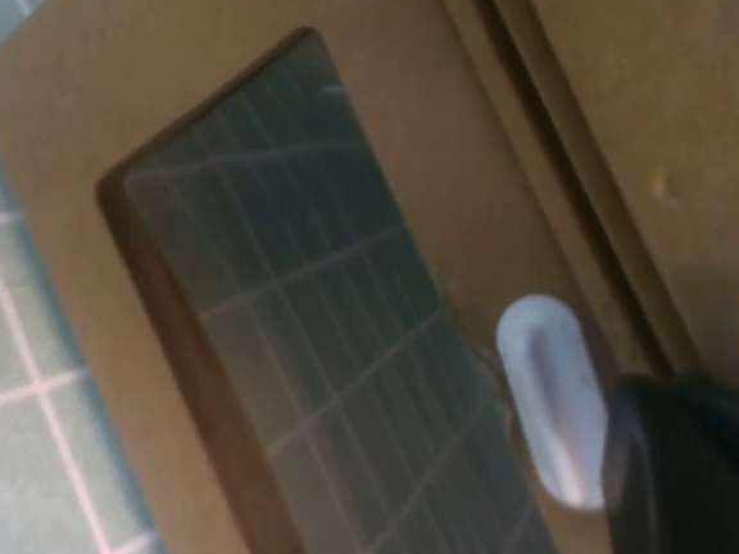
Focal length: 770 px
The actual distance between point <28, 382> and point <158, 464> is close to 0.04 metres.
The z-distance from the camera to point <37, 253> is 0.23 metres.
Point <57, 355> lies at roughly 0.22 metres from the camera.
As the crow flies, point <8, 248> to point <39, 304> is 0.02 metres.
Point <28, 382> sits 0.21 metres from the camera.
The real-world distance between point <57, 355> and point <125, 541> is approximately 0.06 metres.
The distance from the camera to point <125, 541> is 0.22 metres.
